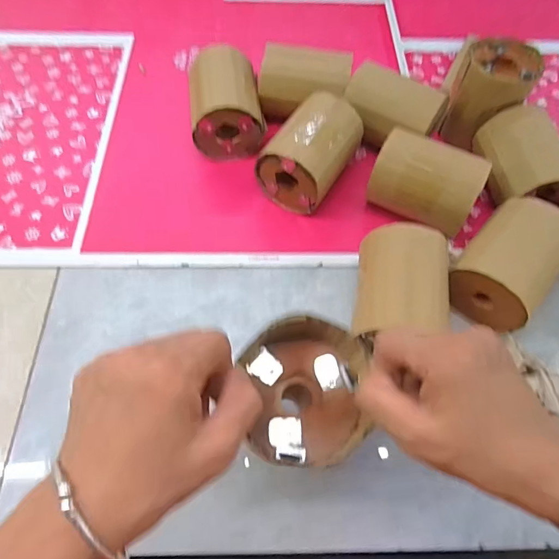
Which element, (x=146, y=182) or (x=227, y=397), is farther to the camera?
(x=146, y=182)

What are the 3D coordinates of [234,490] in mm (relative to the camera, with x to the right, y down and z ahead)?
(-39, 183, 361)

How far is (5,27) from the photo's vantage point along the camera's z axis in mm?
682

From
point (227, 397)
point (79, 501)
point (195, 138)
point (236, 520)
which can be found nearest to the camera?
point (79, 501)

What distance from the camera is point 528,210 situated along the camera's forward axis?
0.401 metres

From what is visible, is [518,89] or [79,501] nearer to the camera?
[79,501]

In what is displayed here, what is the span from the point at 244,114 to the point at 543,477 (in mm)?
439

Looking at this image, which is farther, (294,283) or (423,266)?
(294,283)

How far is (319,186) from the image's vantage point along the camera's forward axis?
44.5 cm

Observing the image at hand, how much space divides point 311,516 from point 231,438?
0.673ft

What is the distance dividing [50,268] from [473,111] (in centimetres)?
53.1

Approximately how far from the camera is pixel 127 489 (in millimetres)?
173

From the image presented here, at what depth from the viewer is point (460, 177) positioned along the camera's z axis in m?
0.423

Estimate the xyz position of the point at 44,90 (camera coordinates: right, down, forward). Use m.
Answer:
(-0.338, -0.272, 0.600)

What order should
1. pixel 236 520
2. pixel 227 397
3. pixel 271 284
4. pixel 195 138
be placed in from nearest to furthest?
pixel 227 397
pixel 236 520
pixel 271 284
pixel 195 138

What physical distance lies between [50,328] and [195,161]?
267mm

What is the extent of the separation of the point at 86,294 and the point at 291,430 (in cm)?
29.4

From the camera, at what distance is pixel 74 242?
47.8 cm

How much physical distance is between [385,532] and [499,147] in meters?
0.417

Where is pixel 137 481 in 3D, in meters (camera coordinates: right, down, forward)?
(-0.059, 0.084, 0.173)

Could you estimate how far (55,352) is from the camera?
408mm

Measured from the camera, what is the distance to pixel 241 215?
1.676 ft

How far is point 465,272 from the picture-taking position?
0.399 meters
